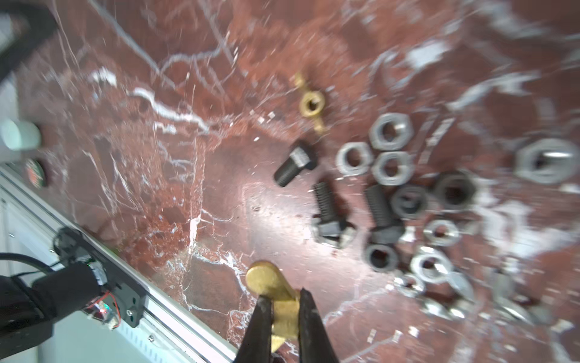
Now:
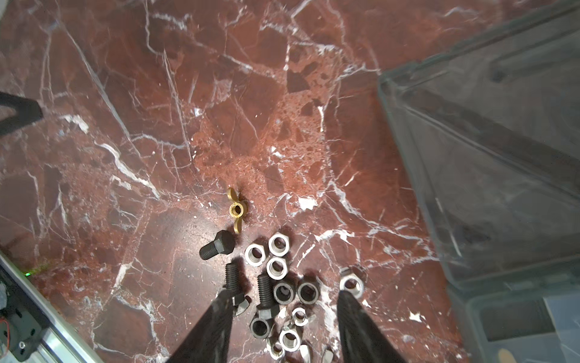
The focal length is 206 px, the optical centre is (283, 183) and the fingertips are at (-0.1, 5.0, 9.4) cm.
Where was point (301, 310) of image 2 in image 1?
[443, 223]
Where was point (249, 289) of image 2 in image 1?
[349, 213]
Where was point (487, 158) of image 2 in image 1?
out of view
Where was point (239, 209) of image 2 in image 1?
[314, 103]
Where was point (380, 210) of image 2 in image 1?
out of view
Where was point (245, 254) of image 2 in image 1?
[337, 163]
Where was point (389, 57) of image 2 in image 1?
out of view
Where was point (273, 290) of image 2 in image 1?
[391, 202]
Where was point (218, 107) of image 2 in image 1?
out of view
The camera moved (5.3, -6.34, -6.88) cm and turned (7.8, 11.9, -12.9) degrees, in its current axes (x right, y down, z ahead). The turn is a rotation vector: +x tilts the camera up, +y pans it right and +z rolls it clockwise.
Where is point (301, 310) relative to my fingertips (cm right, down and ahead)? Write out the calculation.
In image 1: (443, 223)
Lens distortion: small
Corrected for the turn = (443, 223) rotated by (-7.8, -11.9, 12.9) degrees = (374, 274)
Disparity in x = 374 - 301 = 73 px
Pixels from centre = 374 - 283 = 91 px
Depth = (focal length * move right - pixels from centre * move ahead) / disparity = (206 * 5.3 - 91 * (-6.88)) / 73 = (1091.8 - (-626.08)) / 73 = 1717.88 / 73 = 23.5 cm
Right of the camera: about 2.2 cm
Down from the camera: about 13.6 cm
From the fingertips = (right, down, depth) - fingertips = (2.2, 13.6, 23.5) - (-0.1, 5.0, 9.4) = (2.3, 8.6, 14.1) cm
Between the fingers? no
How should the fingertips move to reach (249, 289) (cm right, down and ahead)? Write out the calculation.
In image 1: (349, 213)
Lens distortion: small
Corrected for the turn = (349, 213) rotated by (-7.8, -11.9, 12.9) degrees = (295, 250)
Disparity in x = 295 - 249 = 46 px
Pixels from centre = 295 - 283 = 12 px
Depth = (focal length * move right - pixels from centre * move ahead) / disparity = (206 * 5.3 - 12 * (-6.88)) / 46 = (1091.8 - (-82.56)) / 46 = 1174.36 / 46 = 25.5 cm
Right of the camera: about -4.2 cm
Down from the camera: about 12.3 cm
From the fingertips = (right, down, depth) - fingertips = (-4.2, 12.3, 25.5) - (-0.1, 5.0, 9.4) = (-4.1, 7.3, 16.1) cm
Between the fingers? no
